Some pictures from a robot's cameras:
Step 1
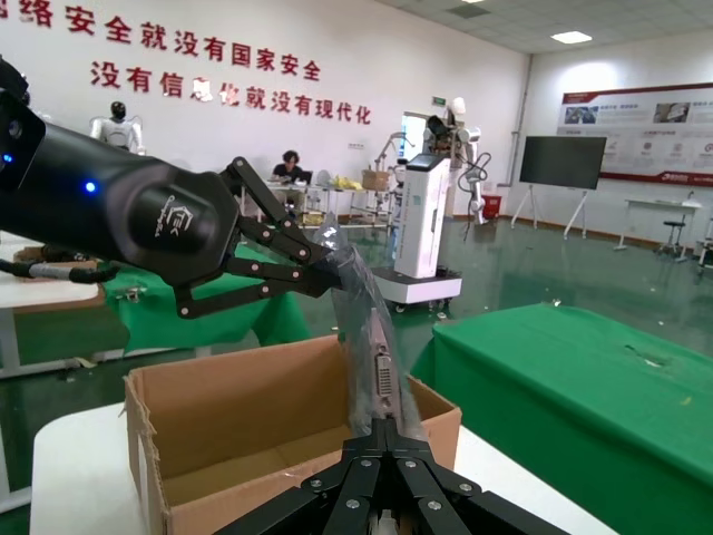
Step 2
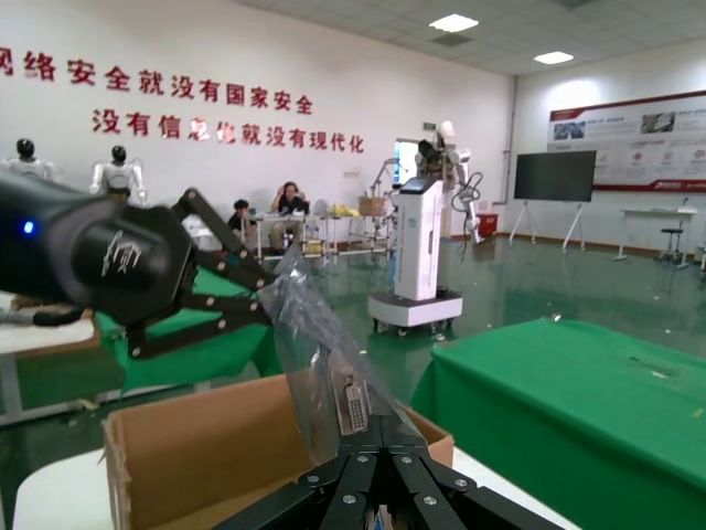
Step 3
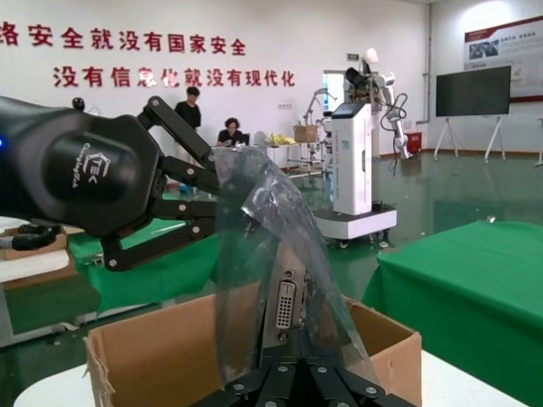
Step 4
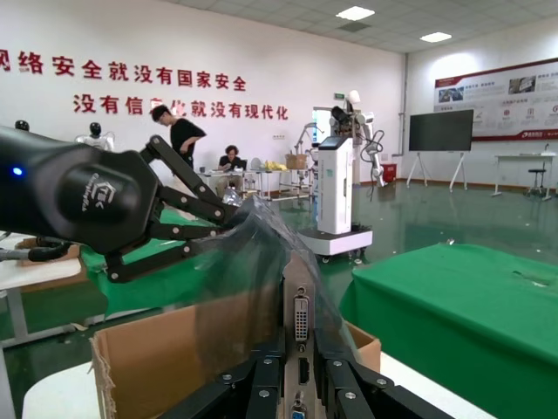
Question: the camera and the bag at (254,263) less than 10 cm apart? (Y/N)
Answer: N

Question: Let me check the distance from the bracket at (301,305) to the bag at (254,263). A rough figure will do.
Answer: Approximately 4 cm.

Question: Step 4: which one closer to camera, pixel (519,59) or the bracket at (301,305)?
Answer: The bracket at (301,305) is in front.

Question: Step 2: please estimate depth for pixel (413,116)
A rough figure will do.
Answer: Maybe 698 cm.

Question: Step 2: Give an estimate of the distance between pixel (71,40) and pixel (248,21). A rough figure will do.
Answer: Around 209 cm, point to point.

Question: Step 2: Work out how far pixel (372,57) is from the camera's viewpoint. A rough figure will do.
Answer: 650 cm, roughly.

